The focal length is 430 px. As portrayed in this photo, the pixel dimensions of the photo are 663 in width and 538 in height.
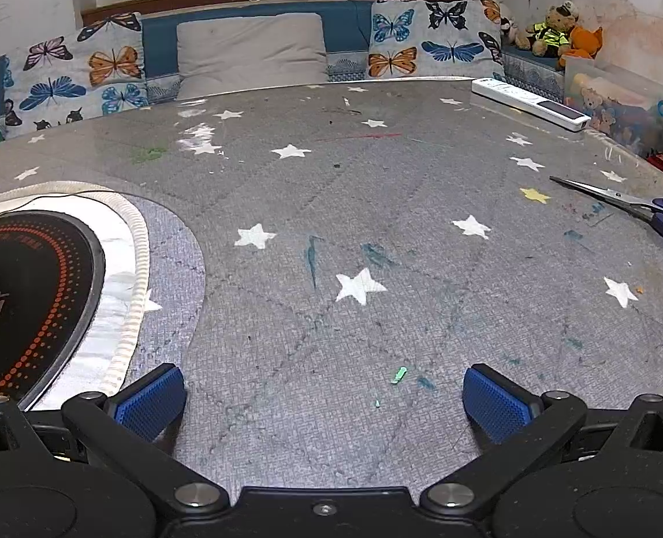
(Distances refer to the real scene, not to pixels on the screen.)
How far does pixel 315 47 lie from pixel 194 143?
1.45 meters

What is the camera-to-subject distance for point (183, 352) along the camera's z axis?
16.8 centimetres

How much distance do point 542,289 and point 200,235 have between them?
0.19 meters

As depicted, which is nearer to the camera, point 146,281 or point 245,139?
point 146,281

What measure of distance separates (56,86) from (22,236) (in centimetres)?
146.2

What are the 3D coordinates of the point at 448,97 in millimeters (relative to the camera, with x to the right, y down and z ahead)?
(140, -205, 474)

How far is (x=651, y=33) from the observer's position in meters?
1.10

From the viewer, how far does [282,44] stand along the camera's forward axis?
152.2 cm

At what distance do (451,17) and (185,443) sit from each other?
6.436 ft

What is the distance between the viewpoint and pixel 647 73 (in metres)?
1.20

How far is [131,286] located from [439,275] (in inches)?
6.11

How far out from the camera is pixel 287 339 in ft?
0.58

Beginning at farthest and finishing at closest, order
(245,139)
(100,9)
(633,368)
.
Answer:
(100,9) → (245,139) → (633,368)

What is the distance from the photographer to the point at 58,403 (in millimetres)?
145

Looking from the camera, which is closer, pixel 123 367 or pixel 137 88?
pixel 123 367

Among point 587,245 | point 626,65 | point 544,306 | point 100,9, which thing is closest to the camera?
point 544,306

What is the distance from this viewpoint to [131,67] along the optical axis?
55.00 inches

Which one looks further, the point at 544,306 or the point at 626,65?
the point at 626,65

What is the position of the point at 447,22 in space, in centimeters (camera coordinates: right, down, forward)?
(51.0, -107.3, 160.8)

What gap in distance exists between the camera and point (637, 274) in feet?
0.69

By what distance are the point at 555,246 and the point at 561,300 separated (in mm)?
50

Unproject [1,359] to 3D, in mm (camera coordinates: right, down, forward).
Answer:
(-158, 44, 159)

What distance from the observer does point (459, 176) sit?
300 millimetres
